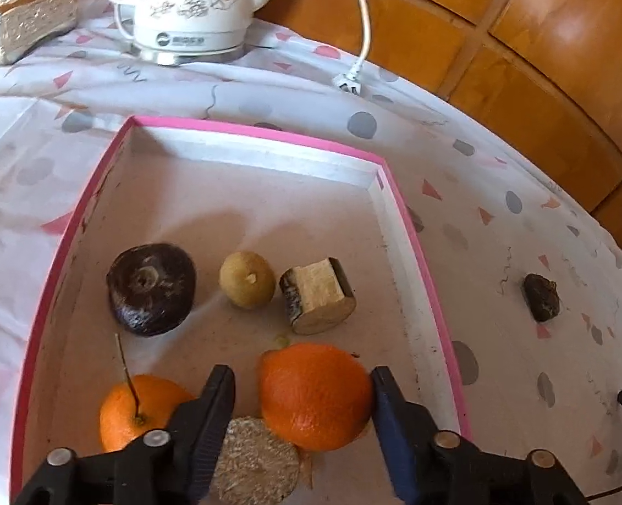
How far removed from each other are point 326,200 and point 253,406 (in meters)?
0.148

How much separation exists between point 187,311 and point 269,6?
1.538ft

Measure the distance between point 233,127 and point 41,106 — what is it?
0.195 meters

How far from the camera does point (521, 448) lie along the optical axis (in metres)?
0.166

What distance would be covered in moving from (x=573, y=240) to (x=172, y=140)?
510 millimetres

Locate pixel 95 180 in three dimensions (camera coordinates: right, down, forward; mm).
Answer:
(-115, -42, 153)

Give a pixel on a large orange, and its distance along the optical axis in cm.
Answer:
(315, 397), 9.4 cm

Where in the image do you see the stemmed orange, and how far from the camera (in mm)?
[132,410], 90 mm

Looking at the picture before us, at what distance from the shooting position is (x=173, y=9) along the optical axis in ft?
0.894

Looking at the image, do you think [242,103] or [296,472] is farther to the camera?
[242,103]

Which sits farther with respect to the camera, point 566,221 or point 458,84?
point 458,84

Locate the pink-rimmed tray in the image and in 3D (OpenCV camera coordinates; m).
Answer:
(435, 309), at (0.066, 0.029, 0.169)

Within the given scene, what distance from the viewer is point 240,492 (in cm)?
9.0

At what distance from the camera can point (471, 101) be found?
0.439 m

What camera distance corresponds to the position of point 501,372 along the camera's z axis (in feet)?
0.658

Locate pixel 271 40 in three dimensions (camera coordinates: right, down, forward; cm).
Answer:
(-5.3, -30.3, 41.1)

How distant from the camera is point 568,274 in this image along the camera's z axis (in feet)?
1.147

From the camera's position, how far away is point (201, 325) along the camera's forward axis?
15.1 cm

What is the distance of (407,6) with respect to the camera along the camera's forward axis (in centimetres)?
36.4

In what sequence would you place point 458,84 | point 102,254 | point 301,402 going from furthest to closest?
point 458,84
point 102,254
point 301,402
